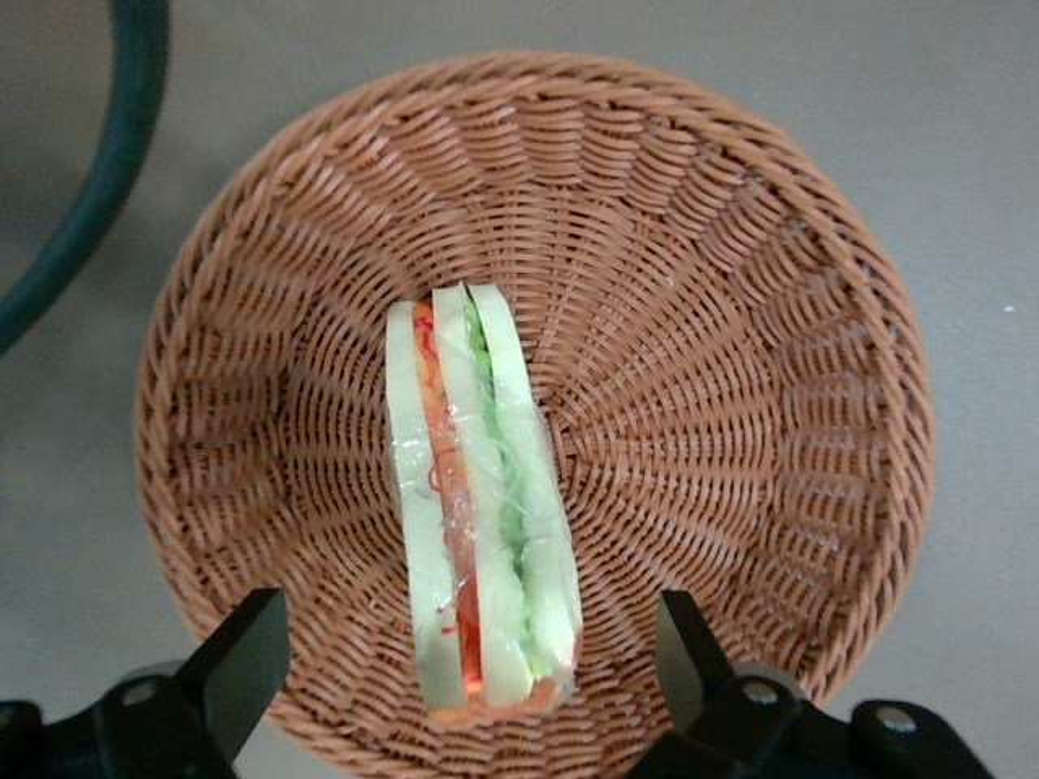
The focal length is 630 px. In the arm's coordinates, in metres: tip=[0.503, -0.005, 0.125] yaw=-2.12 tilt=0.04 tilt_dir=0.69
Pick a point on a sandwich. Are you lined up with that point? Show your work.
Sandwich: at (481, 512)
Spot straight below the gripper: (483, 573)
Gap right in the image ≈ -0.002 m
Gap up in the image ≈ 0.014 m
Image right, in the arm's axes = (cos(yaw), sin(yaw)) = (cos(-2.12), sin(-2.12)) = (-0.522, -0.853)
Image up, in the arm's axes = (-sin(yaw), cos(yaw)) = (0.853, -0.522)
Move = gap right × image right + gap up × image up = -0.002 × (-0.522, -0.853) + 0.014 × (0.853, -0.522) = (0.013, -0.006) m
Target = tip + move = (0.503, -0.005) + (0.013, -0.006) = (0.516, -0.011) m
Length of the move = √(0.013² + (-0.006)²) = 0.014 m
Lined up (within 0.02 m)? 0.014 < 0.02, so yes
